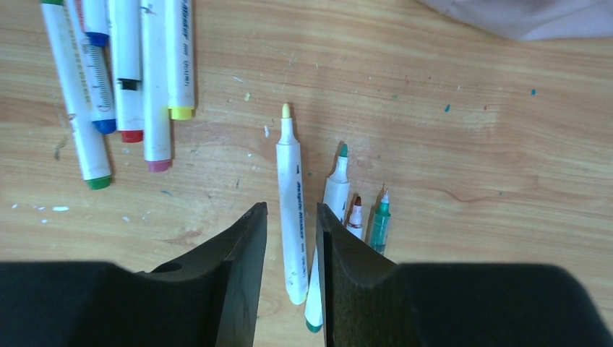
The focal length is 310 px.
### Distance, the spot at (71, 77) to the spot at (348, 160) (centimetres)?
Looks like 14.6 cm.

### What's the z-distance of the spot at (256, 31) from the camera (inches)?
6.2 in.

